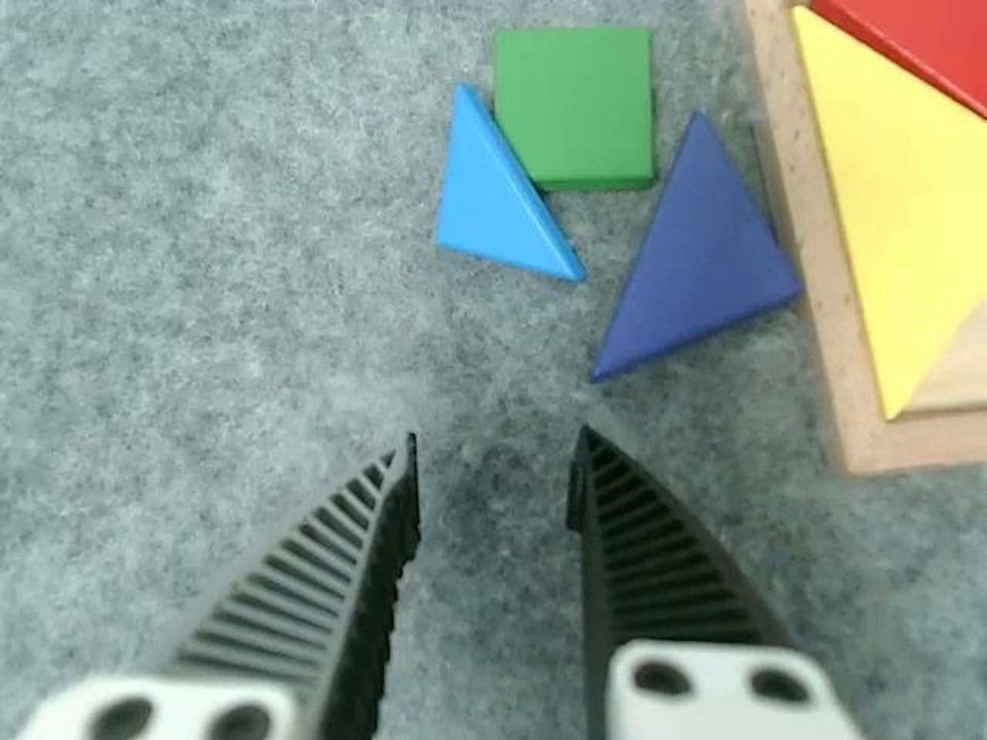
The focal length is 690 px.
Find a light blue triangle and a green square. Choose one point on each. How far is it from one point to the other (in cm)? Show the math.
Light blue triangle: at (495, 216), depth ~ 15.1 cm
Green square: at (571, 85), depth ~ 15.8 cm
Offset across the image ~ 3.6 cm
Depth offset = 15.8 - 15.1 = 0.7 cm
Straight-line distance = sqrt(offset across the image**2 + depth offset**2) = sqrt(3.6**2 + 0.7**2) = 3.7 cm
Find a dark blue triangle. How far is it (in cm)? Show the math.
Location: (711, 269)
Edge pixels: (642, 245), (786, 301)
Size in the image = sqrt((786 - 642)**2 + (301 - 245)**2) = 155 px
Real size ~ 3.2 cm
Depth = focal length * real size / size in the image = 690 * 3.2 / 155 = 14.2 cm
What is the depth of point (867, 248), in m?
0.149
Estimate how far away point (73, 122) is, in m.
0.177
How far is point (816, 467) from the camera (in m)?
0.146
